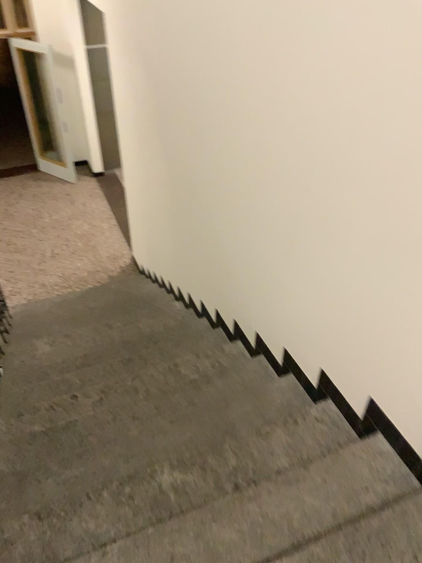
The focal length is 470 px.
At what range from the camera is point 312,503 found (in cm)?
162

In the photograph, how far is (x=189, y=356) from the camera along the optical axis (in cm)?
305

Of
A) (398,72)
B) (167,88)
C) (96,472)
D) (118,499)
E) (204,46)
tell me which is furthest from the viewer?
(167,88)

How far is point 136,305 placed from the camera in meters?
4.41

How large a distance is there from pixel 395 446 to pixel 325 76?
1.37 metres

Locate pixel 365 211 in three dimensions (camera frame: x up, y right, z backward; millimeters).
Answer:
(223, 535, -1621)

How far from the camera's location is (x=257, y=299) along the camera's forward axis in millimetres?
2646

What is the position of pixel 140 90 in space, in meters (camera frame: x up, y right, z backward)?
(1.50, -0.56, -3.81)

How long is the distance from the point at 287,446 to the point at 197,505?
463 mm

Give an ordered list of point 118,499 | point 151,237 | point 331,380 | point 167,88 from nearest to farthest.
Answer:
point 118,499 < point 331,380 < point 167,88 < point 151,237

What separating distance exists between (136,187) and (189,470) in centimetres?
342

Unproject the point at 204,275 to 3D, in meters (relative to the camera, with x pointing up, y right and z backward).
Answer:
(0.00, -0.04, -3.40)

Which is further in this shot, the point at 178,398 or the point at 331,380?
the point at 178,398

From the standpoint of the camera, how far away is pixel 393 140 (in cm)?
141

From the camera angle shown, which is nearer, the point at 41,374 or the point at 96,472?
the point at 96,472

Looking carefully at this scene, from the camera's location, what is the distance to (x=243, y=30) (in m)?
2.08

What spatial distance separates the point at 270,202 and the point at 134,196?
9.81 ft

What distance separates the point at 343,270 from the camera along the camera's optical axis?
1.83m

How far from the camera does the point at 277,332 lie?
2508 mm

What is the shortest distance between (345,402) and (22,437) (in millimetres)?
1622

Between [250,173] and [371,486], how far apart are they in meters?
1.48

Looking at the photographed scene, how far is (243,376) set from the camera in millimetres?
2639
